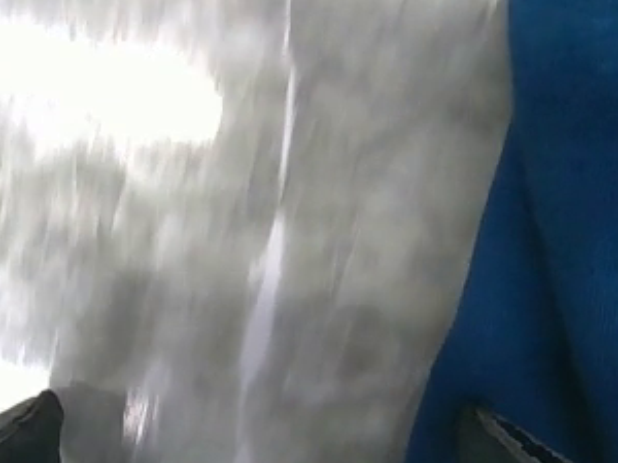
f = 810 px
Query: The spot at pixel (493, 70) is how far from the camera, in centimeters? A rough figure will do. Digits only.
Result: 14
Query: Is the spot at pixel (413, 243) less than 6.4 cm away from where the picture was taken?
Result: no
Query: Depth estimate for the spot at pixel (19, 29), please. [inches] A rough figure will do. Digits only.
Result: 5
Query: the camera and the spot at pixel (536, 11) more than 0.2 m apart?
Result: no
